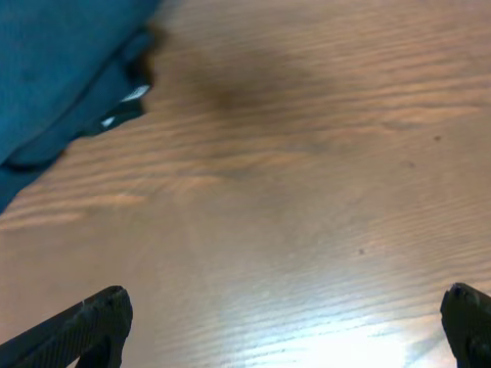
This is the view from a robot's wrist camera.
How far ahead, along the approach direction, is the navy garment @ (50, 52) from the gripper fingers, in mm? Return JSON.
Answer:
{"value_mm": 177}
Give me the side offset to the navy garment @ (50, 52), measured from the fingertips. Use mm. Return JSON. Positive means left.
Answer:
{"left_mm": 166}
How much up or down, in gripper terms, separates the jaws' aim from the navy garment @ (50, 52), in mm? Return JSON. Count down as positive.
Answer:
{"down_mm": -54}
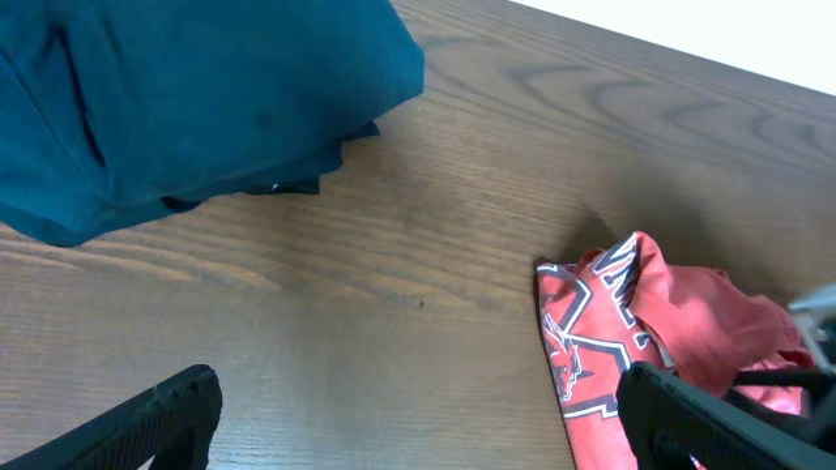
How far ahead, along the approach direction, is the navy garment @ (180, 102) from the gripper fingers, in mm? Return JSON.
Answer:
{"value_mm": 171}
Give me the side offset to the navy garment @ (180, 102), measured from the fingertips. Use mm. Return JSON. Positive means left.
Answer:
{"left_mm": 133}
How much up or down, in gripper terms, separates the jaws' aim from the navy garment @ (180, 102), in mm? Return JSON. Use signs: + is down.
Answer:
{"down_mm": -36}
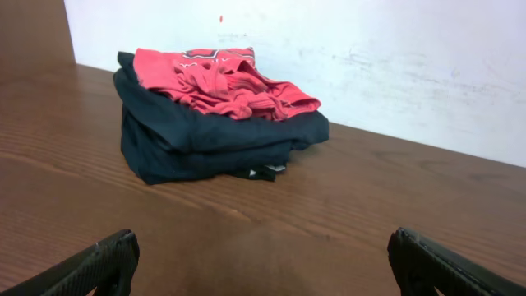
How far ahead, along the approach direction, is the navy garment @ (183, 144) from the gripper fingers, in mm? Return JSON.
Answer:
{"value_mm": 198}
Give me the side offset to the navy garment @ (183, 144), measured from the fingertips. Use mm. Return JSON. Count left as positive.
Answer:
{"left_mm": 90}
